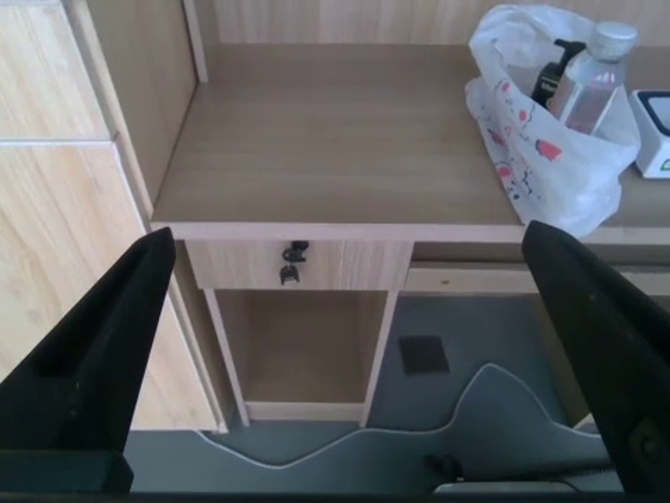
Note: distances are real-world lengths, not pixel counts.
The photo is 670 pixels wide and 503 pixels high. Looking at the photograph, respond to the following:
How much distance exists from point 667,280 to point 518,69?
33.0 cm

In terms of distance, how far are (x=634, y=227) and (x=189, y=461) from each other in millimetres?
851

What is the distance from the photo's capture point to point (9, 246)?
49.0 cm

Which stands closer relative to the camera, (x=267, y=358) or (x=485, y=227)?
(x=485, y=227)

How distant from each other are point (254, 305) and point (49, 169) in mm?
610

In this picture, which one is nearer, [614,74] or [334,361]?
[614,74]

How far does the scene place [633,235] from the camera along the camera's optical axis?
1.749 ft

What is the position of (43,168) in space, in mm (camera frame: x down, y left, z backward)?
(-80, 280, -422)

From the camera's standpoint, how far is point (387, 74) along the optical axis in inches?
27.99

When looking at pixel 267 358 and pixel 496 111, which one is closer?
pixel 496 111

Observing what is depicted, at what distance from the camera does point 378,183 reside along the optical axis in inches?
21.58

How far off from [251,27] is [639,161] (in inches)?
22.93

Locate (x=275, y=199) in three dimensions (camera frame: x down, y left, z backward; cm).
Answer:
(-5.9, 6.9, -52.1)

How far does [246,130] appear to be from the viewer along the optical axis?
60.2 cm

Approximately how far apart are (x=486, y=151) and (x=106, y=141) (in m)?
0.444

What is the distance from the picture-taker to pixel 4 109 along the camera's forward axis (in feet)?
1.241

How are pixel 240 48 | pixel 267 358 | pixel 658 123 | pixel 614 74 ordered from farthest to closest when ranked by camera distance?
pixel 267 358 > pixel 240 48 > pixel 658 123 > pixel 614 74

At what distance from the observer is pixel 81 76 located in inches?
14.31

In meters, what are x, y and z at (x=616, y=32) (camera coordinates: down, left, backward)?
(-0.199, -0.255, -0.441)

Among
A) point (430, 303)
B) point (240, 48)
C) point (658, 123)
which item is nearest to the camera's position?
point (658, 123)

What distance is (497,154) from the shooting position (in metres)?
0.576

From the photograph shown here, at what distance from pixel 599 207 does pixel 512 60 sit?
22.5 cm

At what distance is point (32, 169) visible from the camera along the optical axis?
42.3 cm
